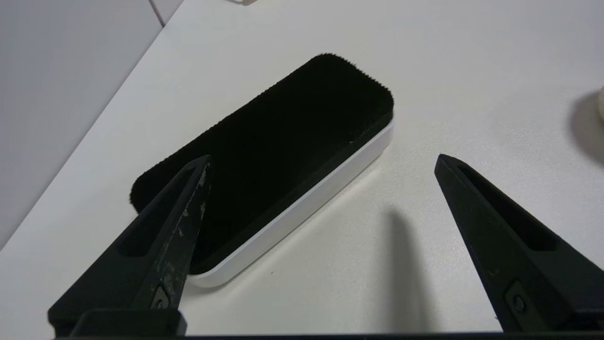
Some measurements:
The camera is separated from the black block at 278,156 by 13.4 cm.
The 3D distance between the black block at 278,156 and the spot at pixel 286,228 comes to 3.3 cm.
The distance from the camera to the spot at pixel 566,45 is 19.1 cm.
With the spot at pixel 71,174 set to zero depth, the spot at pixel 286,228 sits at -3.6 cm.
